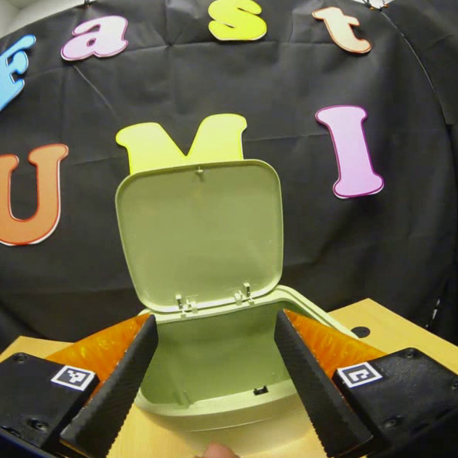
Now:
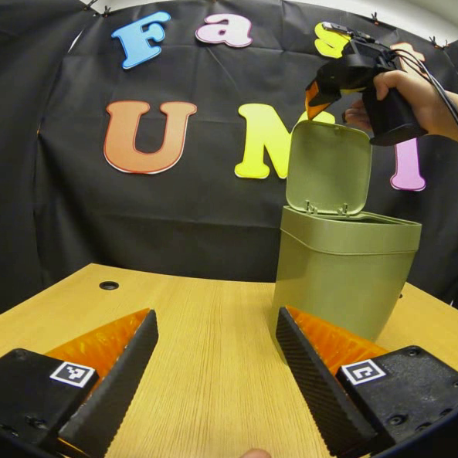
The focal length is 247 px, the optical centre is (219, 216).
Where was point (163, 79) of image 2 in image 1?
[31, 118]
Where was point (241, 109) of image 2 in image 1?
[119, 136]
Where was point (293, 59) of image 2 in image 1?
[182, 53]
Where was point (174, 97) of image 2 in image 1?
[43, 140]
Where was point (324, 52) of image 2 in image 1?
[222, 35]
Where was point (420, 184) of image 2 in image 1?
[375, 185]
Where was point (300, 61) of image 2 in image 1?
[190, 54]
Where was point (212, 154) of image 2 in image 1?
[95, 204]
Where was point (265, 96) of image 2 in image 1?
[148, 112]
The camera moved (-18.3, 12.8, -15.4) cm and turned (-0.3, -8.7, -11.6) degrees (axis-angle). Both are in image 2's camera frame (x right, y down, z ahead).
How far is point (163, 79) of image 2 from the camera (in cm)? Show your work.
In image 1: (31, 118)
Lens distortion: too large to triangulate
Depth ~ 69.4 cm
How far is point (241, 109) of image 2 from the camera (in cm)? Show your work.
In image 1: (119, 136)
Lens distortion: too large to triangulate
Depth ~ 71.3 cm
